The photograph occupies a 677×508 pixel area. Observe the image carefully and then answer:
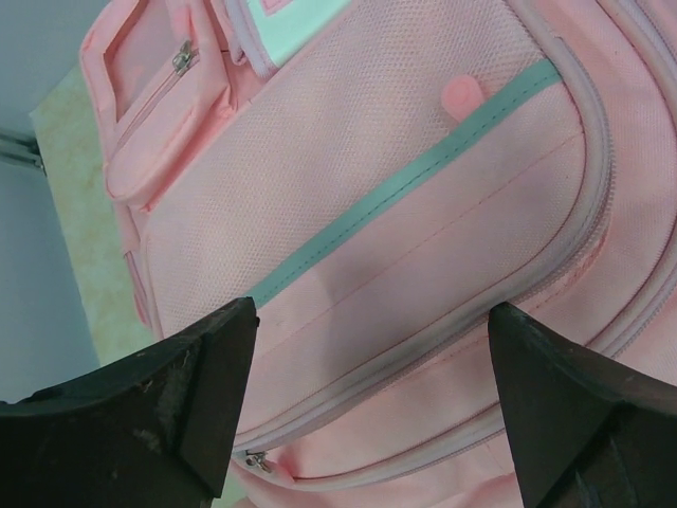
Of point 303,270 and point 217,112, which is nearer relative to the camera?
point 303,270

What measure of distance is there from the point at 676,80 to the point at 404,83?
9.2 cm

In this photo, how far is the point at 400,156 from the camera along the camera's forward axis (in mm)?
172

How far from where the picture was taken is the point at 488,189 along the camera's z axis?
15.0 cm

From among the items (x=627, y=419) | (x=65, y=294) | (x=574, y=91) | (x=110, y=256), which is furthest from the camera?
(x=65, y=294)

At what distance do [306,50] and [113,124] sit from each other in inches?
6.33

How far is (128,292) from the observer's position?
0.476 m

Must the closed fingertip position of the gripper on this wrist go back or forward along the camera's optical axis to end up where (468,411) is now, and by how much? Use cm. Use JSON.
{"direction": "forward", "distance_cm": 2.3}

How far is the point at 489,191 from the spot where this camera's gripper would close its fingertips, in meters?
0.057

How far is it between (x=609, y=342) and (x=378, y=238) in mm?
89

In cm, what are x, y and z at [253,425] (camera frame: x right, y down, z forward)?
(-3.8, 7.7, 20.6)

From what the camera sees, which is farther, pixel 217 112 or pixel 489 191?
pixel 217 112

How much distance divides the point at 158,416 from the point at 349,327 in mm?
100

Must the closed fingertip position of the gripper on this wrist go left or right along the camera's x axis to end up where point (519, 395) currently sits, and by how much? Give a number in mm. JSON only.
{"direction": "right", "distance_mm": 36}

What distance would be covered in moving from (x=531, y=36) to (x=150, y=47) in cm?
23.8

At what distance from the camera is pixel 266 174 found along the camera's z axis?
0.685 ft

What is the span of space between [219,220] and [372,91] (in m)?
0.096

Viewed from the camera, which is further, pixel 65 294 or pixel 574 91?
pixel 65 294

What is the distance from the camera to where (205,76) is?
0.750 feet

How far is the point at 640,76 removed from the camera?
0.145m

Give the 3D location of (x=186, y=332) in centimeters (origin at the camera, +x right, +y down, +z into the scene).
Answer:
(-3.7, 1.9, 11.4)

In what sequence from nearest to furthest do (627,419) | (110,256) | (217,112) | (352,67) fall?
(627,419)
(352,67)
(217,112)
(110,256)

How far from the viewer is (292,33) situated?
20.7cm

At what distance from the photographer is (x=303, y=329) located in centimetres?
19.2

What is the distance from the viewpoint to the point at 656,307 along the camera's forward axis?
5.68 inches

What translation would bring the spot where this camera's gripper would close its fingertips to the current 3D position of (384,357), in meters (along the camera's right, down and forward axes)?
(0.008, 0.019, 0.022)

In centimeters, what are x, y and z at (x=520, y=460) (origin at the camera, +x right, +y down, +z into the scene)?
(4.6, 5.3, 11.2)
